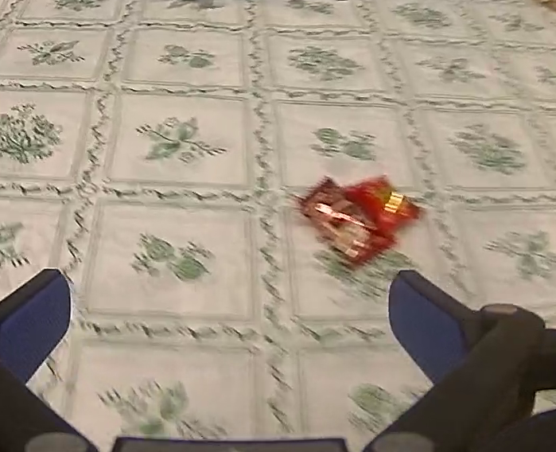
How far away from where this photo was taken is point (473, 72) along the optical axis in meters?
0.435

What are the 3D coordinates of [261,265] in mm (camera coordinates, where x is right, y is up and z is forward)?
(-8, -20, 302)

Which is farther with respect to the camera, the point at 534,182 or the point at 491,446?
the point at 534,182

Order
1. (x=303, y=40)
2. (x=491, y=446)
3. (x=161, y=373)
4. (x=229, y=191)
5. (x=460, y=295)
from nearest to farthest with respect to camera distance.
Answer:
(x=491, y=446) → (x=161, y=373) → (x=460, y=295) → (x=229, y=191) → (x=303, y=40)

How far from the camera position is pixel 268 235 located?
315 millimetres

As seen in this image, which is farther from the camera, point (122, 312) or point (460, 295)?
point (460, 295)

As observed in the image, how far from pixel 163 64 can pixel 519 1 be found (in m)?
0.365

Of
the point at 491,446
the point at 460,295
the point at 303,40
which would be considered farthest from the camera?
the point at 303,40

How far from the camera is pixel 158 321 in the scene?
27.4 centimetres

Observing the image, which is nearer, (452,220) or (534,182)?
(452,220)

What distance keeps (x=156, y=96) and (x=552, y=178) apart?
0.267 m

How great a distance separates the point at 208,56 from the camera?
1.341 feet

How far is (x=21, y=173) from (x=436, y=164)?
0.251m

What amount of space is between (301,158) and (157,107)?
0.098m

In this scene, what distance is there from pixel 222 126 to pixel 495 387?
0.303m

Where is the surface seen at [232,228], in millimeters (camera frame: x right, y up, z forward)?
(-24, -2, 315)

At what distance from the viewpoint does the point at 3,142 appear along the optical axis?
335 mm

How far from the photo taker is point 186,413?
24.5cm

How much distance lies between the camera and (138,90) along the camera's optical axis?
374 mm

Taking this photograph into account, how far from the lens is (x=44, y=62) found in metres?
0.385

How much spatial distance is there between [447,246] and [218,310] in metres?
0.132

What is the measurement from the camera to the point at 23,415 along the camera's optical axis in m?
0.068

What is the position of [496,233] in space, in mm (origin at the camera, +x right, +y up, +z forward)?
(127, -7, 331)
